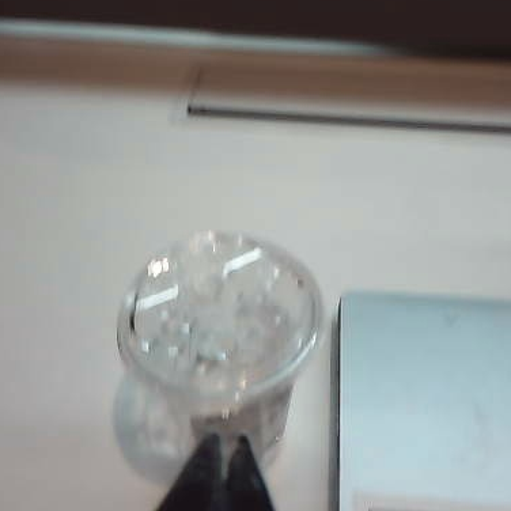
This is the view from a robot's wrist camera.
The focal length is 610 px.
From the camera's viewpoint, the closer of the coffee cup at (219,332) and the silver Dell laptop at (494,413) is the coffee cup.
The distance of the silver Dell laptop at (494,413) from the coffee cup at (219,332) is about 172 millimetres.
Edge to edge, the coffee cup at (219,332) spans 86 millimetres.
